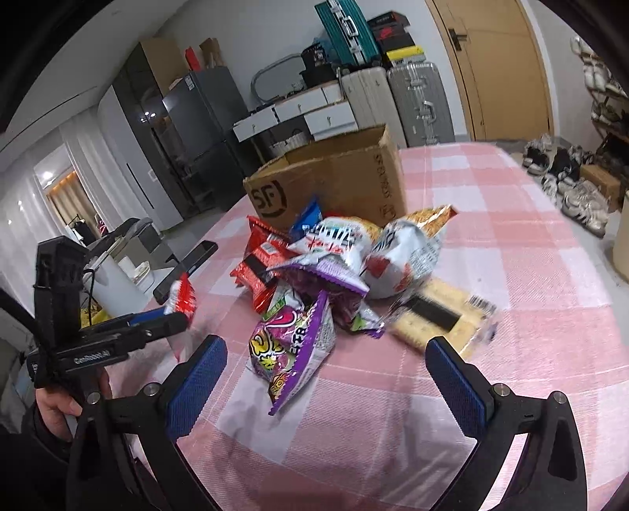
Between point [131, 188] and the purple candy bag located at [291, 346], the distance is 3820 millimetres.
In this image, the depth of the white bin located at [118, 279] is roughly 545 millimetres.
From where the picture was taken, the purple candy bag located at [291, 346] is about 155 millimetres away.
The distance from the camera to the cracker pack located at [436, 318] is 160 millimetres.
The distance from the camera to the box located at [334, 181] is 262 millimetres.
